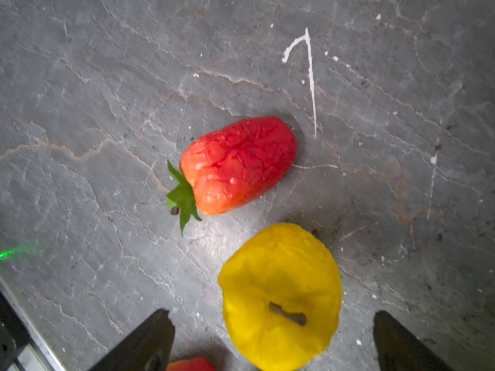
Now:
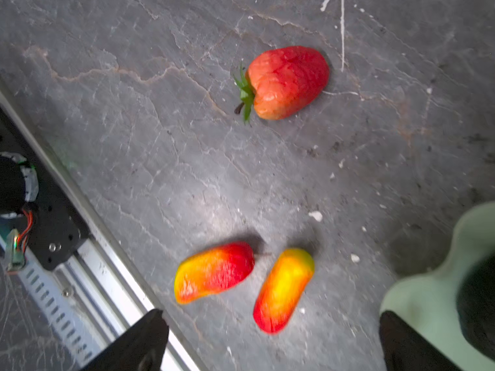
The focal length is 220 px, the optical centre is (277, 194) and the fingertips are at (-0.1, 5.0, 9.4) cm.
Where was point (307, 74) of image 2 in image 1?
[262, 159]
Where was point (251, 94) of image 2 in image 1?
[188, 191]
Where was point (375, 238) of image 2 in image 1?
[374, 355]
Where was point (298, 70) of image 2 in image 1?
[247, 158]
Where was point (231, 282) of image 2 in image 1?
out of view
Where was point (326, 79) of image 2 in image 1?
[293, 154]
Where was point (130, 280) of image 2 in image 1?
out of view
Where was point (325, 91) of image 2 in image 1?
[295, 164]
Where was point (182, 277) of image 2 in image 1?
out of view
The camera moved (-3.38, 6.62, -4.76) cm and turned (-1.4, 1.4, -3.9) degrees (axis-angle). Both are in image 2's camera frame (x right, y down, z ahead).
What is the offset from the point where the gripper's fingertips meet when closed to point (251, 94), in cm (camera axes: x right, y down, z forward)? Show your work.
In image 1: (188, 191)
Lens distortion: small
Without the rotation = (188, 191) rotated by (1.4, -1.4, 3.9) degrees = (182, 179)
Shift in y = 179 − 94 = 85 px
Pixels from centre = 179 − 194 = -15 px
Depth = (focal length × move down − pixels from centre × move ahead) ÷ shift = (220 × 6.62 − (-15) × (-4.76)) ÷ 85 = (1456.4 − 71.4) ÷ 85 = 1385 ÷ 85 = 16.3 cm
Right of the camera ≈ -2.0 cm
Down from the camera ≈ -7.0 cm
From the fingertips = (right, down, depth) − fingertips = (-2.0, -7.0, 16.3) − (-0.1, 5.0, 9.4) = (-1.9, -12.0, 6.9) cm
Would closing now pinch that exact spot? no
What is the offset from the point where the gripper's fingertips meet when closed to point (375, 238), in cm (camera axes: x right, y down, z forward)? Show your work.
In image 1: (374, 355)
Lens distortion: small
Without the rotation = (374, 355) rotated by (1.4, -1.4, 3.9) degrees = (355, 351)
Shift in y = 351 − 238 = 113 px
Pixels from centre = 351 − 194 = 157 px
Depth = (focal length × move down − pixels from centre × move ahead) ÷ shift = (220 × 6.62 − 157 × (-4.76)) ÷ 113 = (1456.4 − (-747.32)) ÷ 113 = 2203.72 ÷ 113 = 19.5 cm
Right of the camera ≈ 8.7 cm
Down from the camera ≈ 3.7 cm
From the fingertips = (right, down, depth) − fingertips = (8.7, 3.7, 19.5) − (-0.1, 5.0, 9.4) = (8.8, -1.3, 10.1) cm
Would closing now pinch that exact spot? no
